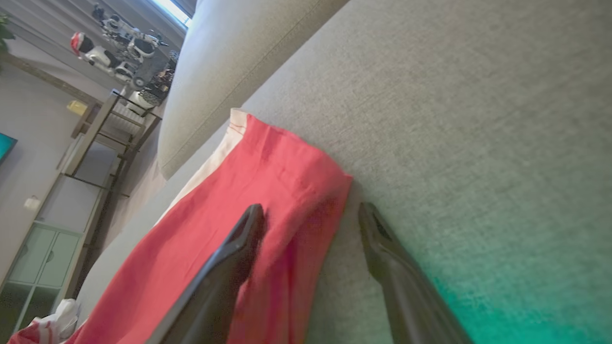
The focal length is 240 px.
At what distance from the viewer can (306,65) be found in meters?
0.201

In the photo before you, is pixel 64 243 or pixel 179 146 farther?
pixel 64 243

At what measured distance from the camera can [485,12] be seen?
109mm

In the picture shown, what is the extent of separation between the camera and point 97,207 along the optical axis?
2.045 meters

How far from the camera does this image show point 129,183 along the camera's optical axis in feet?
7.114

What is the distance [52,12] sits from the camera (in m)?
2.625

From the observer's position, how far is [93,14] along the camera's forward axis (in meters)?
2.589

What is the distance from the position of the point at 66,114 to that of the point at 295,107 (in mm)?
3668

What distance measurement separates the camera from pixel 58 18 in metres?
2.670

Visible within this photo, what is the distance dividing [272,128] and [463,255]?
4.43 inches

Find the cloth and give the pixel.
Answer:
[268, 192]

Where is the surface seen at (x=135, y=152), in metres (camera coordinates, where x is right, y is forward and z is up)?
(-1.550, 2.183, 0.174)

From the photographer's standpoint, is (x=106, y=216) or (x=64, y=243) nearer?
(x=64, y=243)

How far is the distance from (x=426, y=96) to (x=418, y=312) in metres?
0.088

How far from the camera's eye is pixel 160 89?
112.79 inches

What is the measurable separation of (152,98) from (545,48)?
3.484 meters

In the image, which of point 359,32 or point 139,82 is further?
point 139,82

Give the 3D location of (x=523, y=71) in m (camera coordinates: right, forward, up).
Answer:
(0.079, 0.086, 0.036)
